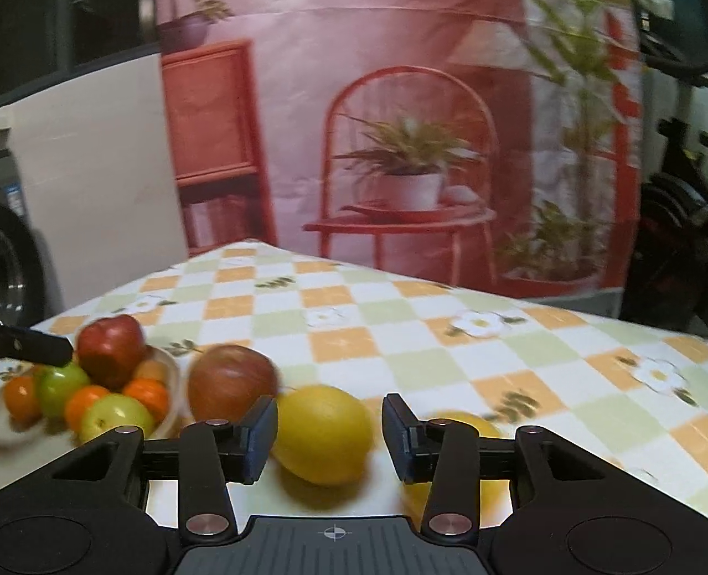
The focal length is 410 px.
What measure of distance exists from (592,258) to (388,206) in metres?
0.620

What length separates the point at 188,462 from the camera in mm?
74

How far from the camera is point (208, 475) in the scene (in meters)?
0.069

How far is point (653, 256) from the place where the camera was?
3.335 feet

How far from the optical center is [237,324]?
1.330ft

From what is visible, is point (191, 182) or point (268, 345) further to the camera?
point (191, 182)

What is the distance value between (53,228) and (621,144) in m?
1.727

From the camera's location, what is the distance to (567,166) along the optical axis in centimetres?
93.6

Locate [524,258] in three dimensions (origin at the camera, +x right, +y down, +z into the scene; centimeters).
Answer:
(44.6, -7.9, 101.6)

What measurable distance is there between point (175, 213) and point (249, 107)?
479 millimetres

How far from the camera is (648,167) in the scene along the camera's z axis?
0.985 m

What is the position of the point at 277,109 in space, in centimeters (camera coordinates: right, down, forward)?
(-15.6, -37.5, 80.1)

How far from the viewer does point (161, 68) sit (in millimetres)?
725

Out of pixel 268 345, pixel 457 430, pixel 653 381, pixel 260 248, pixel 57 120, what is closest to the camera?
pixel 457 430

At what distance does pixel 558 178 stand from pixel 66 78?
149.9 cm

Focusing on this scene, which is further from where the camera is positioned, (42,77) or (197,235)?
(42,77)

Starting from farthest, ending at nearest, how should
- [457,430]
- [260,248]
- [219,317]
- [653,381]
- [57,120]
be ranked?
[57,120]
[260,248]
[219,317]
[653,381]
[457,430]

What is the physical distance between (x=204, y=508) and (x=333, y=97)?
87.3cm

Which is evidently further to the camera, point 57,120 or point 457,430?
point 57,120

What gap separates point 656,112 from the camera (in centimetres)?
92.0

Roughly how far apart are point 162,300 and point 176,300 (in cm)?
2.1

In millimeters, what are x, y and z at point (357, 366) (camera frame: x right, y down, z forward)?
(3, 63, 326)

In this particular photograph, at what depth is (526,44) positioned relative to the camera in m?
0.805
